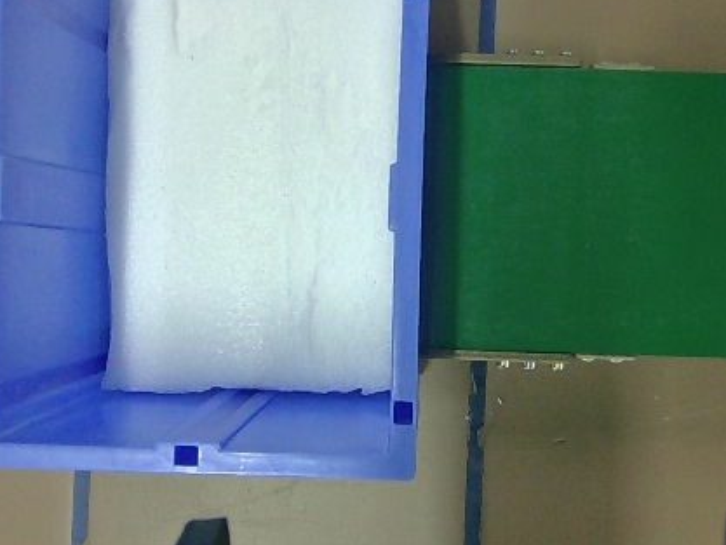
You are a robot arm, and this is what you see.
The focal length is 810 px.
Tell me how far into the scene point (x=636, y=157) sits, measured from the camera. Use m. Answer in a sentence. I'd say 0.416 metres.
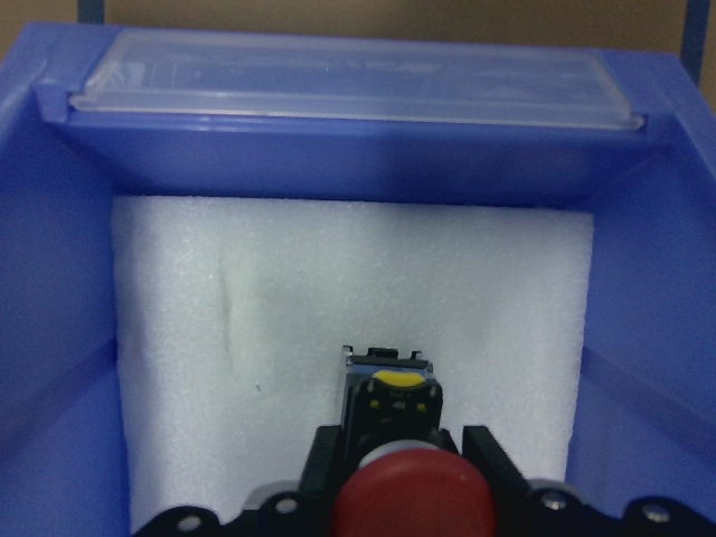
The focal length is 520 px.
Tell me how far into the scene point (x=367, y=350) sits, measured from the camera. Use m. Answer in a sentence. I'd say 0.191 metres.
